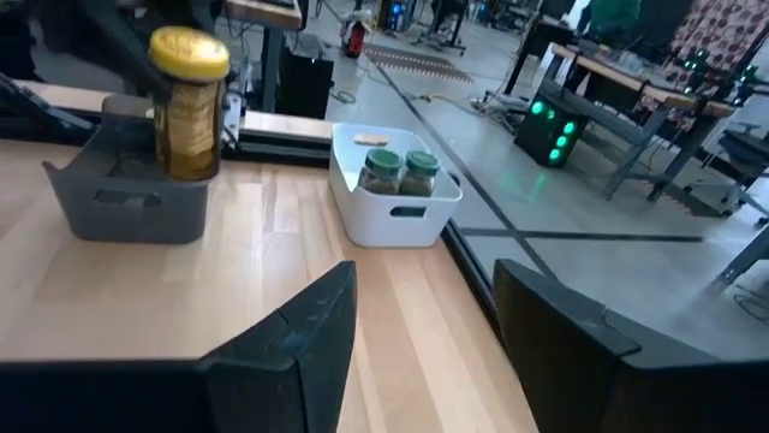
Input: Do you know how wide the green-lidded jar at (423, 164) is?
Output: 3.5 cm
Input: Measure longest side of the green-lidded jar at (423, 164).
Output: 5.5 cm
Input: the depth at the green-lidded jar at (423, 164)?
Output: 46.9 cm
